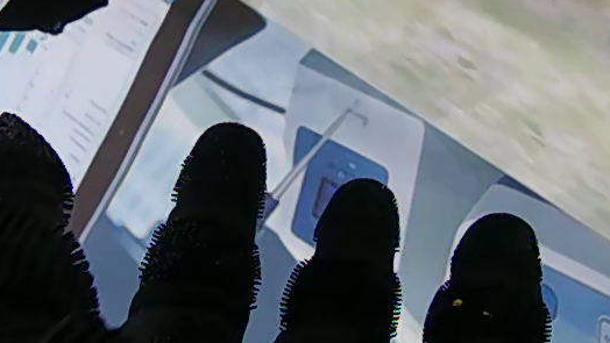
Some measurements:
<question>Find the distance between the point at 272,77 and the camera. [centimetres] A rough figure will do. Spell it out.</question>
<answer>sixty-eight centimetres</answer>
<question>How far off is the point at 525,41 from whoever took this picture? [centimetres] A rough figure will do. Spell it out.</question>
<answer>twenty-four centimetres</answer>
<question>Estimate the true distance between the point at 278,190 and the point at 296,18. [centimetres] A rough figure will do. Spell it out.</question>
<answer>twenty-two centimetres</answer>
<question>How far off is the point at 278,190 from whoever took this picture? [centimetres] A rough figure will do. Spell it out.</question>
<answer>sixty-four centimetres</answer>
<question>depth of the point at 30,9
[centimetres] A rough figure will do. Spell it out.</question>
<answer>twenty-six centimetres</answer>
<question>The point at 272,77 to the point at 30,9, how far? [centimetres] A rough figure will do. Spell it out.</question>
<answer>forty-two centimetres</answer>
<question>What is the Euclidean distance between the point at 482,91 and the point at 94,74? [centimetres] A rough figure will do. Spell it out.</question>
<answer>fifty-four centimetres</answer>
